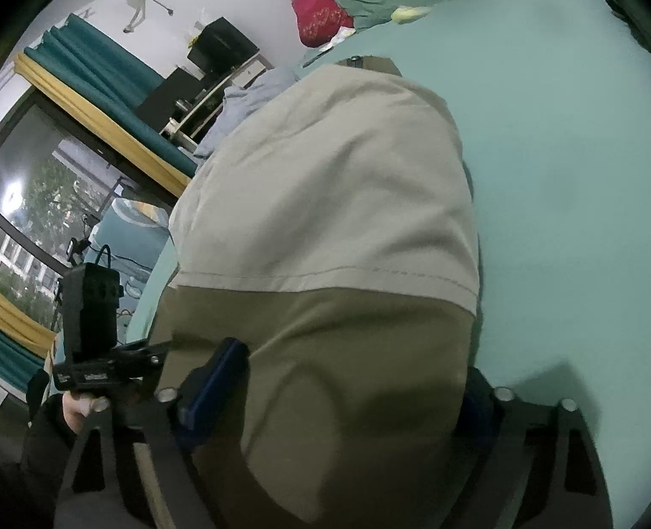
From the lens, the point at column 245, row 374 is about 10.0cm away.
distance from the point at column 272, row 57 to the point at column 254, row 57 is roughly 23.2cm
From where the picture was taken, the point at column 505, row 303 is about 10.2cm away.
From the viewpoint of this photo, the point at column 192, row 316 is 12.2cm away.
Of the point at column 254, row 57 and the point at column 518, row 174, the more remote from the camera is the point at column 254, row 57.
The point at column 171, row 198 sits 155.6cm from the camera.
Straight-line distance, the point at column 171, row 198 to the point at column 192, row 316: 182.3cm.
